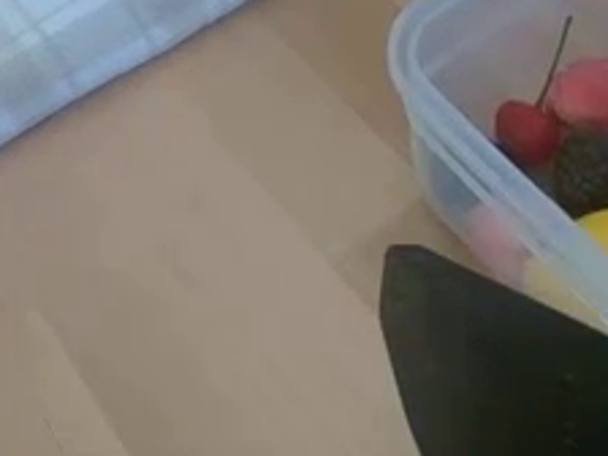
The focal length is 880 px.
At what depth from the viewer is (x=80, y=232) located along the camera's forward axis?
0.33m

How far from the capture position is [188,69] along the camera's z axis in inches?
14.19

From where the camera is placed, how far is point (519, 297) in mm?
97

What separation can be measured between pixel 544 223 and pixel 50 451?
0.17 m

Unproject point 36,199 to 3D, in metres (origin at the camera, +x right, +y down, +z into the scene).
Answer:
(-0.106, -0.011, 0.334)

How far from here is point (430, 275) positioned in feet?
0.33

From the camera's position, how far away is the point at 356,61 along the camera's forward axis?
36.0 centimetres

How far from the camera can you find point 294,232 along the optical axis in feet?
1.07

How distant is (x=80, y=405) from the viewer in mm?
297

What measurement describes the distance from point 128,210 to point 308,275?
7.2 centimetres

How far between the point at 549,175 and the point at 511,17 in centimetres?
6.0

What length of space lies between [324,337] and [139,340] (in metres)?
0.06

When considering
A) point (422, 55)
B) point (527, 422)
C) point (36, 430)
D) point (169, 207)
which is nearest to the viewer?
point (527, 422)

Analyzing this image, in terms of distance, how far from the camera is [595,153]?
31.5 cm

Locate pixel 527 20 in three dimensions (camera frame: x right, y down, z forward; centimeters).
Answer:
(7.4, -7.1, 31.2)

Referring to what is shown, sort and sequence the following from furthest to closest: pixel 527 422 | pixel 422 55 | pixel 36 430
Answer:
pixel 36 430
pixel 422 55
pixel 527 422

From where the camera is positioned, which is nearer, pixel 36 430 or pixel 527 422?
pixel 527 422

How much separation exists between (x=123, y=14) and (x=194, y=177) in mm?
76

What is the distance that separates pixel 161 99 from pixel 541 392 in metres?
0.29

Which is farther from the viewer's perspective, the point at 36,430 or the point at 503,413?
the point at 36,430

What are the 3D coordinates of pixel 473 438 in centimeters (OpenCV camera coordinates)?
(1.6, 2.0, 9.3)

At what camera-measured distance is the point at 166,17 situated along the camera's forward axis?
1.168ft
